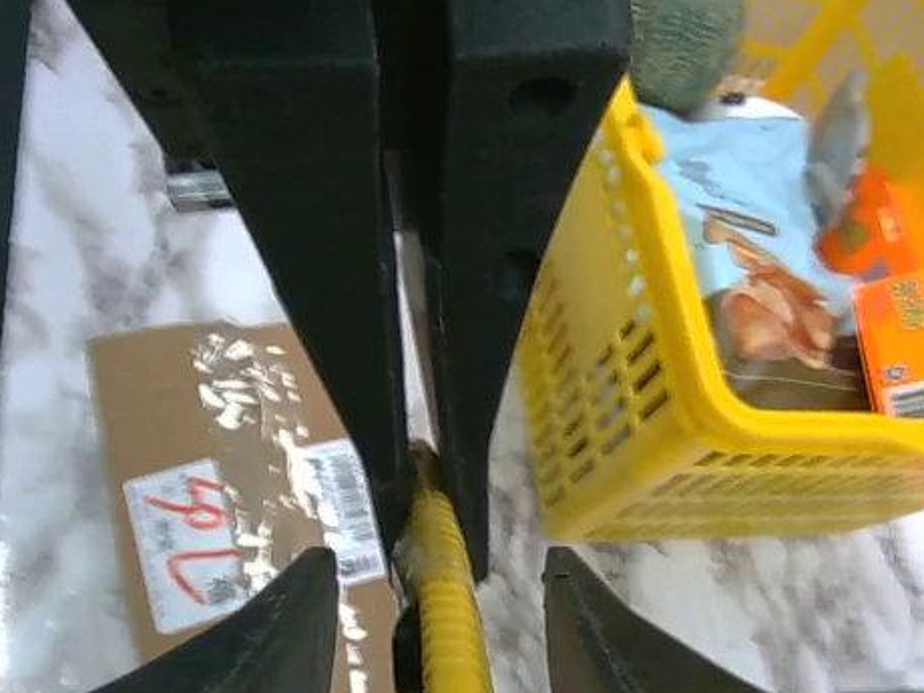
To line up with the gripper, the printed label at (x=179, y=509) should be shifted sideways, as seen in the image, to the right.
In camera directions, the box at (x=234, y=469) must be moved to the printed label at (x=179, y=509) by 0.021 m to the left, 0.019 m down and 0.014 m back.
